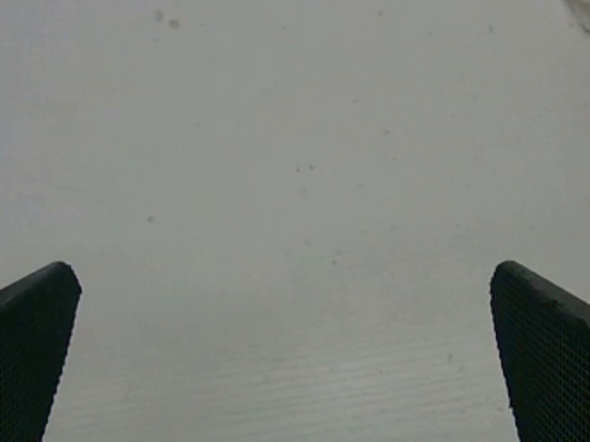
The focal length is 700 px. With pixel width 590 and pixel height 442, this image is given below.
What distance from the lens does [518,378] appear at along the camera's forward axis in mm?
131

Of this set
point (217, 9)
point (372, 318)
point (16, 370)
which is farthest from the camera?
point (217, 9)

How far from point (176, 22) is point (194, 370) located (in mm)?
218

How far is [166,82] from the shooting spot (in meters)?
0.414

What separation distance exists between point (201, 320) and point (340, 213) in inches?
3.83

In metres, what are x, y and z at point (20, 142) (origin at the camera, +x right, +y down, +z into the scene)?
(-0.153, -0.044, 0.388)

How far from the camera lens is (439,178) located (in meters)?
0.407

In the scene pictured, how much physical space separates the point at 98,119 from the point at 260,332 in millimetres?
155

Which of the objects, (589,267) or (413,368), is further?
(589,267)

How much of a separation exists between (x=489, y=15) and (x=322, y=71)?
129 mm

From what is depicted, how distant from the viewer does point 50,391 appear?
14.1 cm

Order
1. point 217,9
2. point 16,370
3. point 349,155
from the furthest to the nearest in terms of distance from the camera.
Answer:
1. point 217,9
2. point 349,155
3. point 16,370

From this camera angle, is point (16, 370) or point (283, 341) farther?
point (283, 341)

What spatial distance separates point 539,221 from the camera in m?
0.403

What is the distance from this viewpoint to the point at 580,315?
10.7 cm

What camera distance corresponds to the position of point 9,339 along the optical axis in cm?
12.5

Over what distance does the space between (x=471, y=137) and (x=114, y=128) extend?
213mm

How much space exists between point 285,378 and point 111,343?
8.9 cm

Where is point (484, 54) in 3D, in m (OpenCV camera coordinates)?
(0.125, -0.110, 0.449)

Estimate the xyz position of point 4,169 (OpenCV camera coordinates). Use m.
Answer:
(-0.159, -0.028, 0.381)

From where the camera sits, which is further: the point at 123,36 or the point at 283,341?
the point at 123,36

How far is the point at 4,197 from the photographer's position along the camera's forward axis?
0.375 metres

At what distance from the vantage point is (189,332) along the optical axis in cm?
35.6
